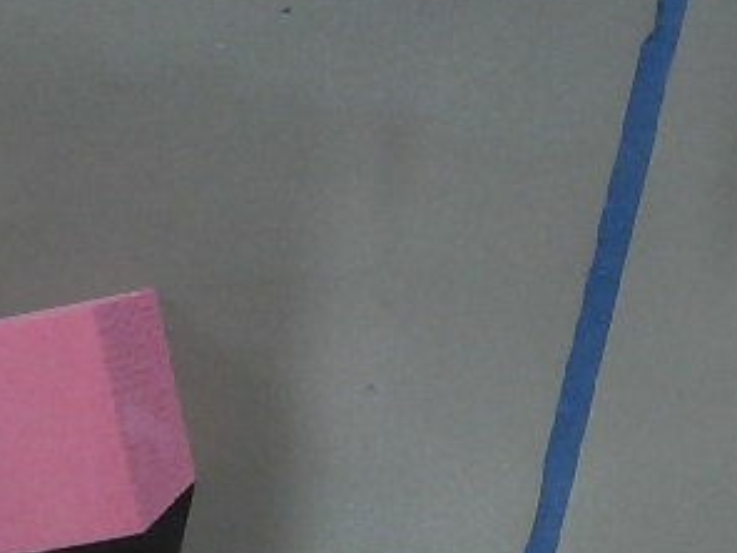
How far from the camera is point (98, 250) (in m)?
0.354

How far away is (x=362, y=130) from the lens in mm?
346

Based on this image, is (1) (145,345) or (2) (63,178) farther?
(2) (63,178)

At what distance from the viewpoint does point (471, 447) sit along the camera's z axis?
0.349m

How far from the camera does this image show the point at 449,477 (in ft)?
1.149

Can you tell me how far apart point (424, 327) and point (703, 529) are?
0.348 ft

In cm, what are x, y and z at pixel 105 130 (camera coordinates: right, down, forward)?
(-7.8, -4.3, 35.2)

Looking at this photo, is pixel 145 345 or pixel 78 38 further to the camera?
pixel 78 38

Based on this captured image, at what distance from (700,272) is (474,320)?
0.226ft

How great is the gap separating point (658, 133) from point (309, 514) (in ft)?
0.513

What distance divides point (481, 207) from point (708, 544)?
0.409ft

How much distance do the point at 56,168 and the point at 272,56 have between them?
7.4 cm

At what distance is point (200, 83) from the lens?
349 mm

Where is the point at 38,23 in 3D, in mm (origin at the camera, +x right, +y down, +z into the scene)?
(-97, -74, 352)

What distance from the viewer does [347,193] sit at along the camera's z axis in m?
0.348

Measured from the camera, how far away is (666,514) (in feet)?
1.135

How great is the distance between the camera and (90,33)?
0.351 meters

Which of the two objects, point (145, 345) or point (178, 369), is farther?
point (178, 369)

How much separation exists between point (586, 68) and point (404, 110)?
0.179 ft

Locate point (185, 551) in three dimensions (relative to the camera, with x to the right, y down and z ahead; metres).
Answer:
(-0.057, 0.086, 0.358)

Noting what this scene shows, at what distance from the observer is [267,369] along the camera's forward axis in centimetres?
35.3
